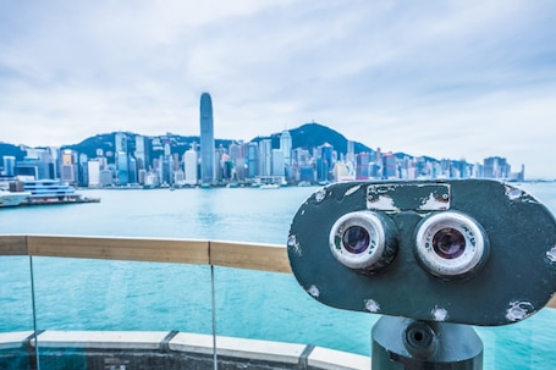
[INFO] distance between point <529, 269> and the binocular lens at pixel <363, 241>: 4.8 inches
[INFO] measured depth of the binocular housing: 13.6 inches
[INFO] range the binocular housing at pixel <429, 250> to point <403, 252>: 0.9 inches
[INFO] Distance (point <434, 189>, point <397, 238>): 1.9 inches
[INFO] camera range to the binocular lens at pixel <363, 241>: 14.7 inches
